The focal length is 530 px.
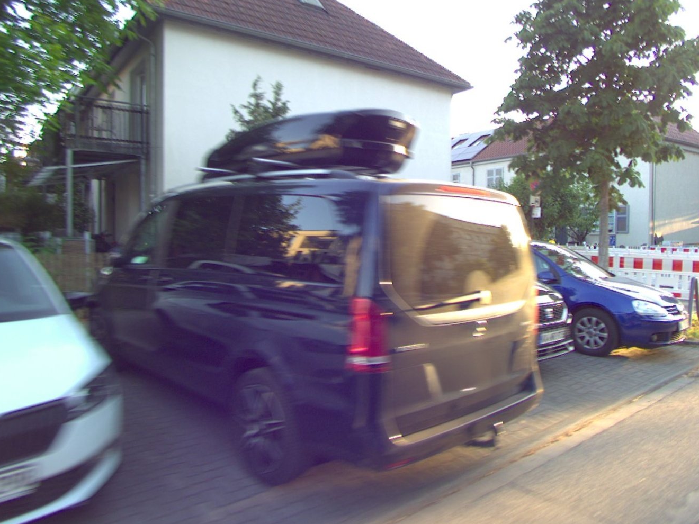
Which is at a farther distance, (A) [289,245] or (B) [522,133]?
(B) [522,133]

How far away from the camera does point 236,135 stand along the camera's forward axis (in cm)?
447

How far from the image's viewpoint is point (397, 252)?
9.28 ft

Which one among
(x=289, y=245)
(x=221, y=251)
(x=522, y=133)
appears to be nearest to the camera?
(x=289, y=245)

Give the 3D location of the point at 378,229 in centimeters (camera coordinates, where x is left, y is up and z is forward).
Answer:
(-15, 17, 278)

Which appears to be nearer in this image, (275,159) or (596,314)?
(275,159)

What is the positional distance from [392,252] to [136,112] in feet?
35.3

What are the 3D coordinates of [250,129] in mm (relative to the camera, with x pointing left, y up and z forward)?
(823, 1063, 4337)

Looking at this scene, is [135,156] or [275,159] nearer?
[275,159]

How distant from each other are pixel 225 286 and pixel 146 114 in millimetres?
9901

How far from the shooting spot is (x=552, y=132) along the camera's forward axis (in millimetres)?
10064

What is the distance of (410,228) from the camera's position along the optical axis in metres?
2.83

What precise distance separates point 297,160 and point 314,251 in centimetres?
122

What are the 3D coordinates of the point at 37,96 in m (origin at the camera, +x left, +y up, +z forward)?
(5.22, 2.66, 8.71)

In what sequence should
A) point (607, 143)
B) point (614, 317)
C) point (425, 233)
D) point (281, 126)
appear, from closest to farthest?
point (425, 233) < point (281, 126) < point (614, 317) < point (607, 143)

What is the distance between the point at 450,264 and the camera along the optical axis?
3.01 m

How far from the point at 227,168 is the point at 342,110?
1414 millimetres

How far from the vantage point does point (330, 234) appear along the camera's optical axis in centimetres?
291

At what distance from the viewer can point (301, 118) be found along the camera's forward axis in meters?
3.90

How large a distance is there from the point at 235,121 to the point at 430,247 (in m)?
10.0

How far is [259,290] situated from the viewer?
333 centimetres

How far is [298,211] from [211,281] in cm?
100

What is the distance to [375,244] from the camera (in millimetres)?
2749
